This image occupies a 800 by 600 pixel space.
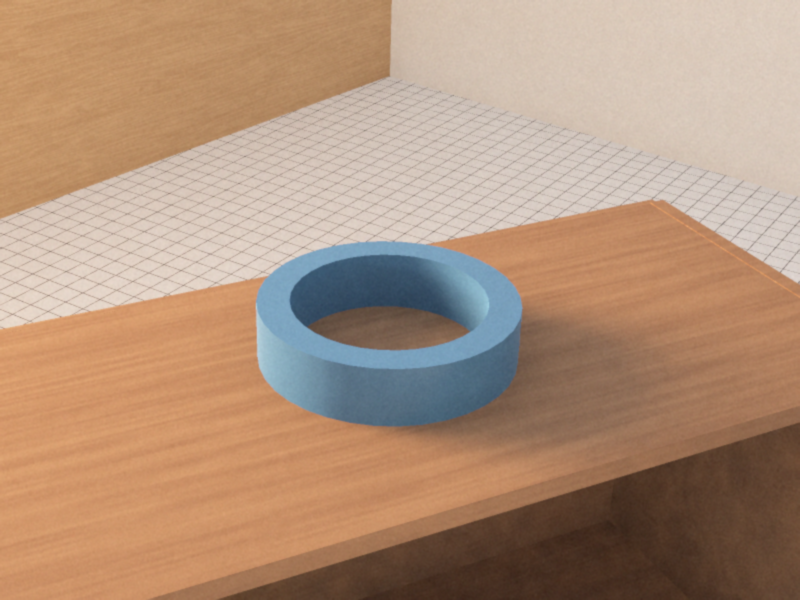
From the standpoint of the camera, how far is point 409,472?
0.434 metres

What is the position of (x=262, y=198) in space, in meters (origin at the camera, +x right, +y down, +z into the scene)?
(-0.380, -0.280, 3.555)

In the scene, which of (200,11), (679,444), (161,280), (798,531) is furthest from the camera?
(200,11)

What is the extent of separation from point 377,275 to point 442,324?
0.110ft

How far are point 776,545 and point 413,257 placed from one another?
0.228 meters

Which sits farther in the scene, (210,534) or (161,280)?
(161,280)

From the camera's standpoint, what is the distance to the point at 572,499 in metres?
0.707

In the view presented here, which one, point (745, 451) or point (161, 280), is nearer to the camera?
point (745, 451)

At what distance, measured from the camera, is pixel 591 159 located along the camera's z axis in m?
3.871

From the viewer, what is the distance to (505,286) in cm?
50.2

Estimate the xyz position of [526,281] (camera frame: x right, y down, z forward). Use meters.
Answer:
(0.055, -0.008, 0.559)

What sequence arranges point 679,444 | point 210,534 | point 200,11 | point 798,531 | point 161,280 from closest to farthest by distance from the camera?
point 210,534, point 679,444, point 798,531, point 161,280, point 200,11

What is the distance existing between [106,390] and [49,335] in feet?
0.161

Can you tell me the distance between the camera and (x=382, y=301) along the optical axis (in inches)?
21.03

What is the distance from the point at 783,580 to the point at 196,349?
298mm

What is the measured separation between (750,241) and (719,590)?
9.426 ft

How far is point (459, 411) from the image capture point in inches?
18.25

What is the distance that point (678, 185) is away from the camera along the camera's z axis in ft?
12.189

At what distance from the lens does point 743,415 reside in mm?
470

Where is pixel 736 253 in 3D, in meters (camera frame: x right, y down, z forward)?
(0.154, -0.021, 0.587)

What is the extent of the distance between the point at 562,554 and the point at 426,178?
3048mm

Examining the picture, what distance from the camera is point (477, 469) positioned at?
0.437 meters

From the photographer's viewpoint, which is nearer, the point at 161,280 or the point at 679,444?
the point at 679,444
